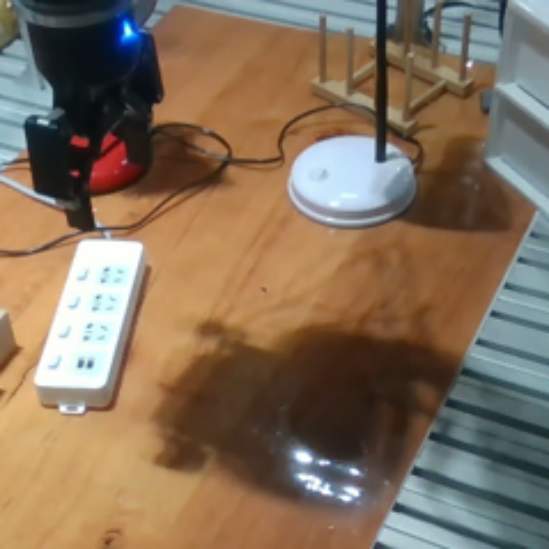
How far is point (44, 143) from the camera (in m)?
0.735
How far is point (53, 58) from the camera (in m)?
0.720
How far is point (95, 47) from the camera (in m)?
0.710
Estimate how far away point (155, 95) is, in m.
0.832
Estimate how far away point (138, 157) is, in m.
0.861
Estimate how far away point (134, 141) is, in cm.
85.1
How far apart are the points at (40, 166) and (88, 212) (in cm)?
5.9
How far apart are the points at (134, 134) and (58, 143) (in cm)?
12.7
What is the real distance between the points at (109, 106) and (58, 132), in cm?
5.4
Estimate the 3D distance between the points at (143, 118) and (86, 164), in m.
0.083
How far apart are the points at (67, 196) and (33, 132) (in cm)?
5.2
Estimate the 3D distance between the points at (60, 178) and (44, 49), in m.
0.086
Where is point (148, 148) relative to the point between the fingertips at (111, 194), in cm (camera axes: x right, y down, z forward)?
2.8, -3.9, 0.9
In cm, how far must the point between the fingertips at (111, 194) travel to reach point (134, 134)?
5.2
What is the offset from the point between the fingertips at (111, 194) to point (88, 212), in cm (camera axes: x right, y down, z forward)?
-1.1, 2.3, -4.5
